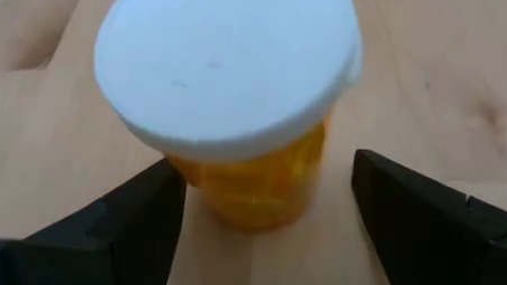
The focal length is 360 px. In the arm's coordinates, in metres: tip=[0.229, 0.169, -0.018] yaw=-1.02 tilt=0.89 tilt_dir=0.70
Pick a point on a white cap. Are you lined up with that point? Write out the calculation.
White cap: pixel (229, 46)
Where the gripper would land if lowered vertically: (269, 164)
Error right in the image ≈ -0.001 m
Error up in the image ≈ -0.002 m
Image right, in the arm's axes = (cos(yaw), sin(yaw)) = (cos(-1.02), sin(-1.02)) = (0.523, -0.852)
Image up, in the arm's axes = (-sin(yaw), cos(yaw)) = (0.852, 0.523)
Move = error right × image right + error up × image up = -0.001 × (0.523, -0.852) + (-0.002) × (0.852, 0.523) = (-0.002, 0.000) m
Target = tip + move = (0.229, 0.169) + (-0.002, 0.000) = (0.227, 0.169) m
Distance to move = √((-0.002)² + 0.000²) = 0.002 m
Lined up (within 0.02 m)? 0.002 < 0.02, so yes
